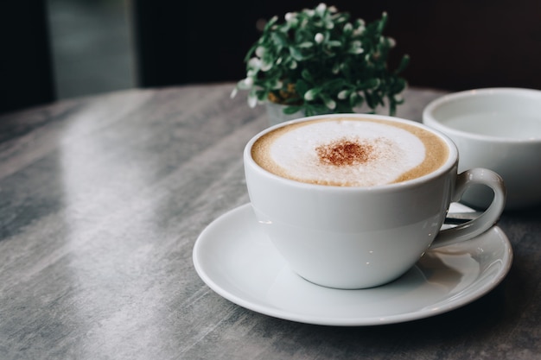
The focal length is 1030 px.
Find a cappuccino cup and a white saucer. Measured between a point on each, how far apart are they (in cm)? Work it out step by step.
Cappuccino cup: at (360, 194), depth ≈ 46.6 cm
White saucer: at (318, 305), depth ≈ 48.9 cm
Gap across the image ≈ 5.6 cm
Depth gap = 48.9 - 46.6 = 2.3 cm
Distance = √(gap across the image² + depth gap²) = √(5.6² + 2.3²) = 6.1 cm
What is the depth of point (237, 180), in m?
0.655
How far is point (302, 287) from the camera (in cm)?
50.6
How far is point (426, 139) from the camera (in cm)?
52.3
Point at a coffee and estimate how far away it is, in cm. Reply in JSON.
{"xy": [350, 152], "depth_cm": 50.7}
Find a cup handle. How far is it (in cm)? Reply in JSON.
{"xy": [484, 217], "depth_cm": 51.2}
